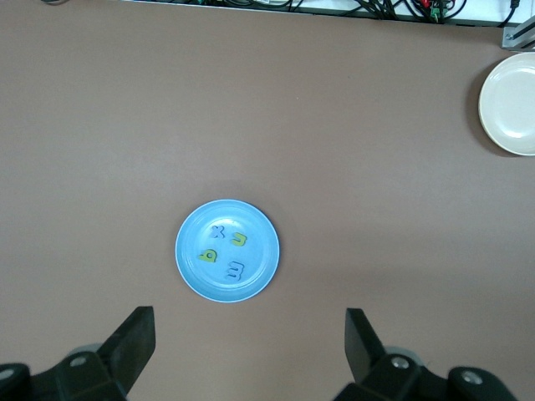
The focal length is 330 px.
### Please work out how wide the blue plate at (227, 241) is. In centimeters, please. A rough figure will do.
Around 20 centimeters, I'd say.

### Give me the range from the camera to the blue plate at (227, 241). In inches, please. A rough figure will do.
Its depth is about 25 inches.

